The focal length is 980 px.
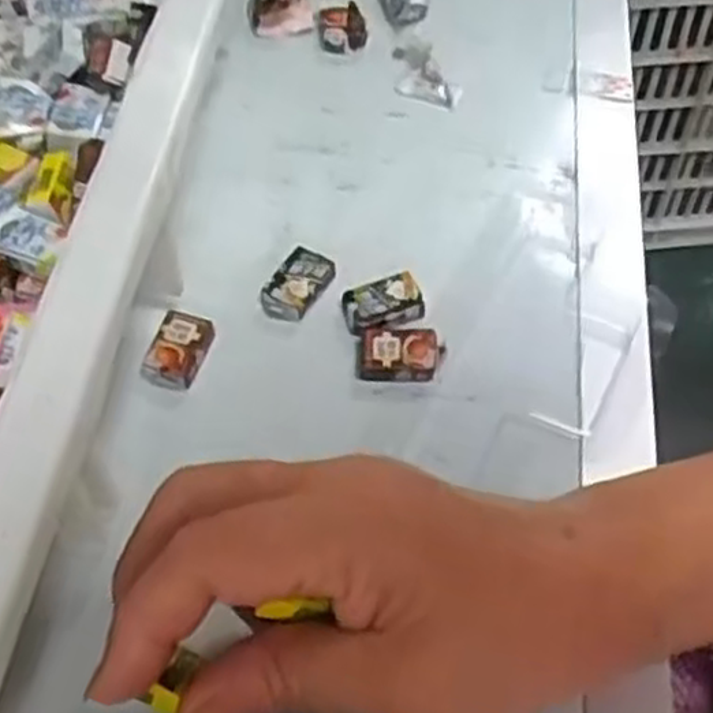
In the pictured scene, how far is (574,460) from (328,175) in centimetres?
15.0

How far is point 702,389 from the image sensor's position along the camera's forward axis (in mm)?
1161

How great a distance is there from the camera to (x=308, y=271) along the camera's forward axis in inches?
13.68

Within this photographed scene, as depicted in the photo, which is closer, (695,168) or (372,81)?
(372,81)

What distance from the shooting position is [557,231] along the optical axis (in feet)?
1.216

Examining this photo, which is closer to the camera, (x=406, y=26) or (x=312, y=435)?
(x=312, y=435)

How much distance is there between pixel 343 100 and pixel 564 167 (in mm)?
96

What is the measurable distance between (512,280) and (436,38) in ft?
0.445

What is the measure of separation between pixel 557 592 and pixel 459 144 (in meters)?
0.217

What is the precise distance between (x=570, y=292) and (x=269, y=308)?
0.351 feet

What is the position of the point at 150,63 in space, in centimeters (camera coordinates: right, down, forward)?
(-6.3, -9.1, 30.7)

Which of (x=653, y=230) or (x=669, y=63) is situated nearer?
(x=669, y=63)

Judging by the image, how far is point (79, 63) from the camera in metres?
0.329

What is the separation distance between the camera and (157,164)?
0.942 ft

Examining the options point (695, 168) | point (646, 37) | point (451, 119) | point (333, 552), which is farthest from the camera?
point (695, 168)

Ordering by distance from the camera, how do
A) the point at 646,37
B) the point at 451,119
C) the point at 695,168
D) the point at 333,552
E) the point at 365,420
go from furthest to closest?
the point at 695,168, the point at 646,37, the point at 451,119, the point at 365,420, the point at 333,552

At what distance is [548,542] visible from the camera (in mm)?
236

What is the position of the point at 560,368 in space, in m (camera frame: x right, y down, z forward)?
(0.070, 0.004, 0.333)

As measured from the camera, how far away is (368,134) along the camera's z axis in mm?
399

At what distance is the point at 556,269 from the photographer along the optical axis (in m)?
0.357

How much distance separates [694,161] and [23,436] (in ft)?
3.486

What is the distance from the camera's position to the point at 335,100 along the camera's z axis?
0.411 meters

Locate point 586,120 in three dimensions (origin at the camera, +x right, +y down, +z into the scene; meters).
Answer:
(0.096, -0.098, 0.404)
